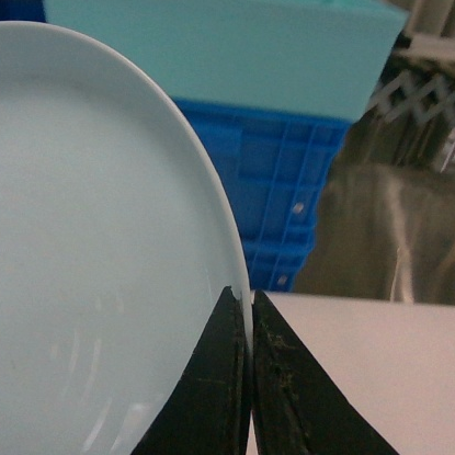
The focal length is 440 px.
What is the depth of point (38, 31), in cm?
12.3
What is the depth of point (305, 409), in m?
0.066
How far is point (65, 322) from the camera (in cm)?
12.3
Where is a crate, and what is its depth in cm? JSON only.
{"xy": [234, 35], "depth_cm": 38.5}
